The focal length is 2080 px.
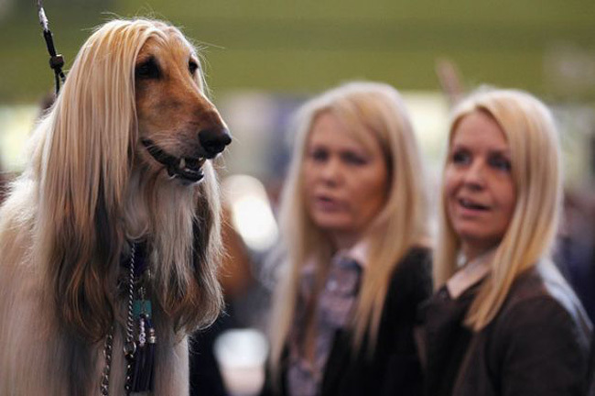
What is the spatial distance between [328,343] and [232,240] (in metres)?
3.68

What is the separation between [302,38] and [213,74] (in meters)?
1.33

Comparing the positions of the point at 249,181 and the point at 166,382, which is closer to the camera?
the point at 166,382

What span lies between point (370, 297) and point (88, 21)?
1836 centimetres

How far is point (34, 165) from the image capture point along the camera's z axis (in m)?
4.14

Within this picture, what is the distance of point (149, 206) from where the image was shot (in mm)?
4070

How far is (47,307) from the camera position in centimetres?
391

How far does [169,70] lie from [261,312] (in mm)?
8630

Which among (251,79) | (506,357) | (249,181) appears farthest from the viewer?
(251,79)

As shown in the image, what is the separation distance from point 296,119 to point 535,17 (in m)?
19.2

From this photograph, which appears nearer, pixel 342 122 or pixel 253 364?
pixel 342 122

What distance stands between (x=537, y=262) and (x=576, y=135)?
21011 mm

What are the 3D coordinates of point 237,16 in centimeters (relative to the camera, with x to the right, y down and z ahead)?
(-76, -229, 2630)

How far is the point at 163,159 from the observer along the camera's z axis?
3.98 meters

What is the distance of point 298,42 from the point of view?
26.6 meters

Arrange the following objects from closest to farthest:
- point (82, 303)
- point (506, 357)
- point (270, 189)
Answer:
1. point (82, 303)
2. point (506, 357)
3. point (270, 189)

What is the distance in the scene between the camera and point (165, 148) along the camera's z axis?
3.97 m

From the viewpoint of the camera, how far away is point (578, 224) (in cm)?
1510

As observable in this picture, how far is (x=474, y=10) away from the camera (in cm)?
2636

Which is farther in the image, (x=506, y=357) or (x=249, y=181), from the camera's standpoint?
(x=249, y=181)

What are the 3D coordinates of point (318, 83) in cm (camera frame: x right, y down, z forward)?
(27, -147, 2680)

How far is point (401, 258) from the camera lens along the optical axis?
6797mm

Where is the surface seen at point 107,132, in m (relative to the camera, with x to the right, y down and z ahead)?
(-0.36, -0.12, 3.91)
